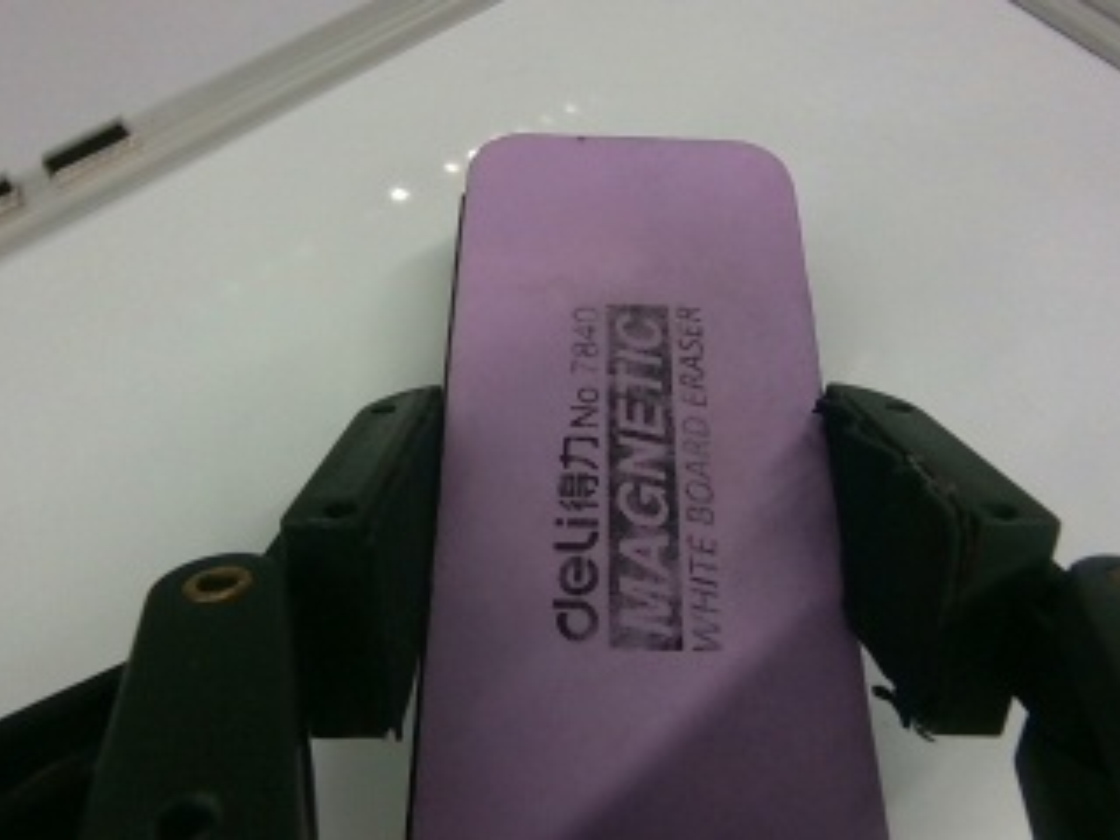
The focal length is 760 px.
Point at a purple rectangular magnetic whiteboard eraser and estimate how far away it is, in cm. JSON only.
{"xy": [645, 701], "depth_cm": 7.7}
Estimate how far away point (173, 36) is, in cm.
19.0
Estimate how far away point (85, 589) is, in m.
0.124
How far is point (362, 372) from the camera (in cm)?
13.9
